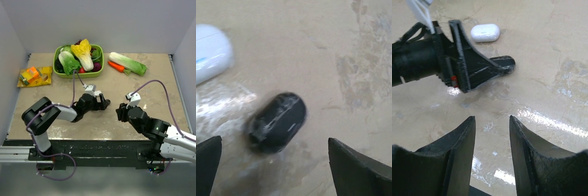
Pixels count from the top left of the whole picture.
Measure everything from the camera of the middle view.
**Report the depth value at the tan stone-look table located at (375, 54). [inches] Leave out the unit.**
12.1

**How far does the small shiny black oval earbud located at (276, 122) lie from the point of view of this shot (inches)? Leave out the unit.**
6.2

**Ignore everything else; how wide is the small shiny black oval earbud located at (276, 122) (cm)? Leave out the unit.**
3.7

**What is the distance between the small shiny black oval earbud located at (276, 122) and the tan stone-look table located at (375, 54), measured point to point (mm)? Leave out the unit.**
245

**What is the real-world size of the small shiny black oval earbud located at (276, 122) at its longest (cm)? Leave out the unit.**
6.4

